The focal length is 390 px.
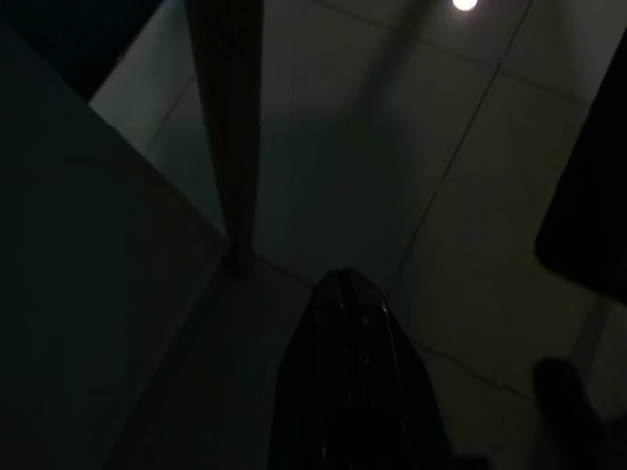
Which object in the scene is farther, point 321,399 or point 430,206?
point 430,206

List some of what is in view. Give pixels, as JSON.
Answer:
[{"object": "table leg", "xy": [227, 127]}]

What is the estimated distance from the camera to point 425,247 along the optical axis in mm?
736

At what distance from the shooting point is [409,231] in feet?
2.441

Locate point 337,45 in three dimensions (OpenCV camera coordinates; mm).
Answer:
(51, -423, 863)

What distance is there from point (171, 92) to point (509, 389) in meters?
0.895

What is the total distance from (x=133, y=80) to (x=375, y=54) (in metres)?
0.548

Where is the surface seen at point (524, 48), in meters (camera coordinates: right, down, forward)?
(0.451, -0.404, 0.833)

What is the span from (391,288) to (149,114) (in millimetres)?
638

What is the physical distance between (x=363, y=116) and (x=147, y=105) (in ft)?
1.570

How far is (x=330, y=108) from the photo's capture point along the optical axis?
82.9 centimetres

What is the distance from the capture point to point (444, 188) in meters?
0.767

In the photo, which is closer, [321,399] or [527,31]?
[321,399]

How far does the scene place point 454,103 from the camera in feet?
2.665

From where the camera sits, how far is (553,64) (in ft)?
2.689

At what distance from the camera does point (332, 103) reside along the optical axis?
831 mm

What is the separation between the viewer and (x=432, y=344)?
0.687m
